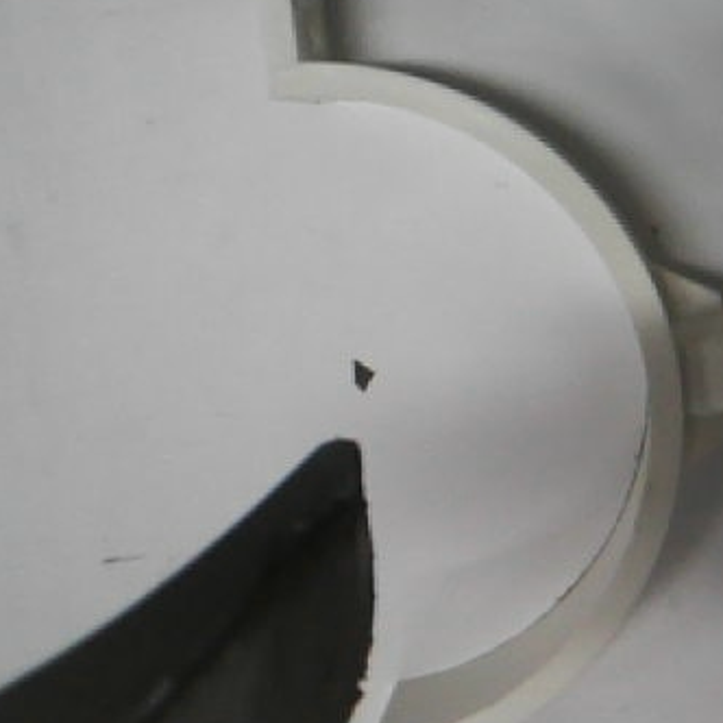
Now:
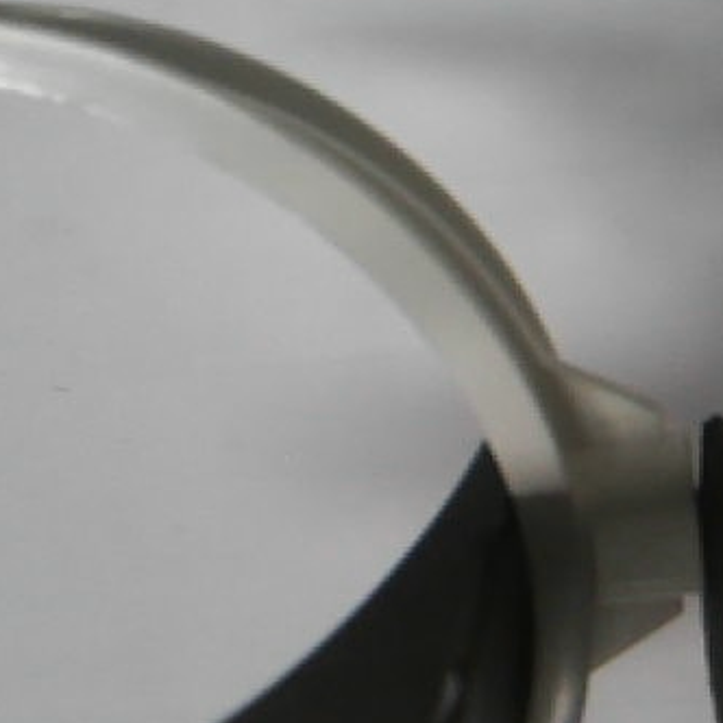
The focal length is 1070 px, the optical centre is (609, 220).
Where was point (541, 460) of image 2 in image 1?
moved
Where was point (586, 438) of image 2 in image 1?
moved
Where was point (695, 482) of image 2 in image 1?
on the gripper
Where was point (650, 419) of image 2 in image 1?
moved
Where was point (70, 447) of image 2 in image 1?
out of view
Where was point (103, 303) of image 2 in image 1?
out of view
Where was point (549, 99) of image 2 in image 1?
out of view
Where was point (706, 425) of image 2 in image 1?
on the gripper
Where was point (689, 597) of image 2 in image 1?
on the gripper
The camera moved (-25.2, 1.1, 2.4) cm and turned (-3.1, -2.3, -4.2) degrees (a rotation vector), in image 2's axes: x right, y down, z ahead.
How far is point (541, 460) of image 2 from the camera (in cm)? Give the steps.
Same point in image 1: it moved, so can't triangulate
Estimated depth ≈ 9.5 cm
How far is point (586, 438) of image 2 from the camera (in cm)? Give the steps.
Same point in image 1: it moved, so can't triangulate
Estimated depth ≈ 9.9 cm
